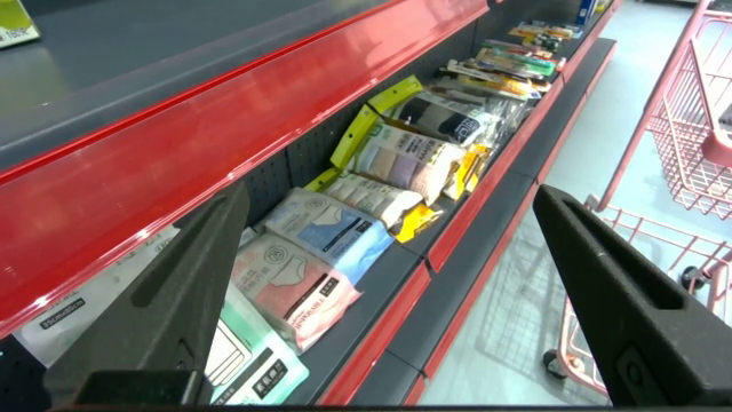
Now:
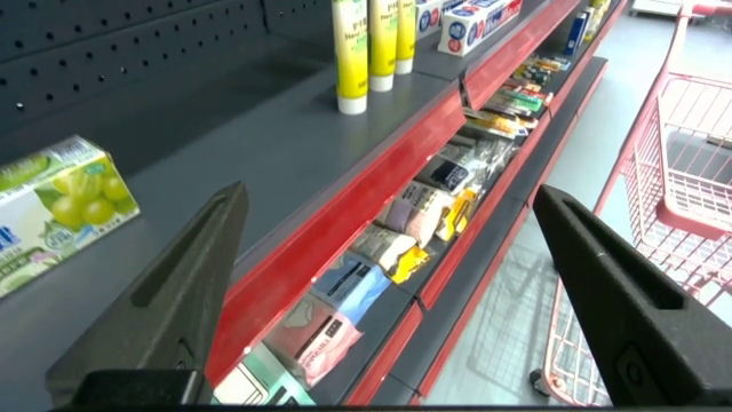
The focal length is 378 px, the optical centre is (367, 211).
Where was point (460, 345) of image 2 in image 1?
[467, 325]
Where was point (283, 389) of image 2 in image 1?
[268, 351]
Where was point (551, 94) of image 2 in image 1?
[564, 59]
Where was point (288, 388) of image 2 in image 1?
[275, 350]
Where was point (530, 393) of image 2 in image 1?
[543, 375]
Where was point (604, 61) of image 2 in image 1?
[612, 42]
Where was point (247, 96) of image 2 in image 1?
out of view
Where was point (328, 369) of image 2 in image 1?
[323, 330]
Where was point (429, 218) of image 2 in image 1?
[437, 172]
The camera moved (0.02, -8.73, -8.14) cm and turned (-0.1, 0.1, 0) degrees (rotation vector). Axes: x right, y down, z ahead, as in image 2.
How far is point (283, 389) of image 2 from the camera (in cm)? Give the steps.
Match in image 1: (268, 351)
Lens distortion: small
With the camera's turn undone = (268, 351) rotated by (0.1, -0.1, 0) degrees = (267, 350)
Parallax in y = 350 − 389 = -39 px
Pixels from centre = 350 − 211 = 139 px
Depth = (focal length × move down − pixels from centre × move ahead) ÷ parallax = (378 × (-8.73) − 139 × (-8.14)) ÷ (-39) = (-3299.94 − (-1131.46)) ÷ (-39) = -2168.48 ÷ (-39) = 55.6 cm
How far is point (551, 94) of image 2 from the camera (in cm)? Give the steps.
Match in image 1: (564, 59)
Lens distortion: small
With the camera's turn undone = (564, 59) rotated by (0.1, -0.1, 0) degrees = (563, 58)
Parallax in y = 58 − 94 = -36 px
Pixels from centre = 58 − 211 = -153 px
Depth = (focal length × move down − pixels from centre × move ahead) ÷ parallax = (378 × (-8.73) − (-153) × (-8.14)) ÷ (-36) = (-3299.94 − 1245.42) ÷ (-36) = -4545.36 ÷ (-36) = 126.3 cm
